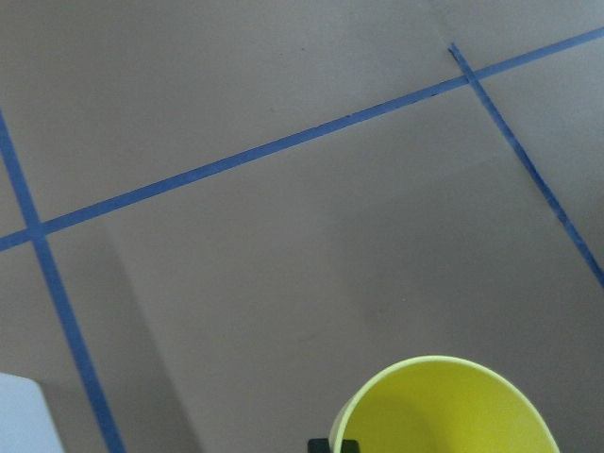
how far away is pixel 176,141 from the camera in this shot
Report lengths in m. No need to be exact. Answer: 0.36m
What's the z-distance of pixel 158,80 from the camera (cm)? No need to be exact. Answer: 37cm
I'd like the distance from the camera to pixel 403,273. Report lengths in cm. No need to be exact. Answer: 35cm
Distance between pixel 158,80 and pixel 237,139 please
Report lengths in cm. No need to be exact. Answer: 8cm
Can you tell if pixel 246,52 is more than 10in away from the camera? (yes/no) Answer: yes
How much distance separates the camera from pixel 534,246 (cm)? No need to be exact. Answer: 37cm
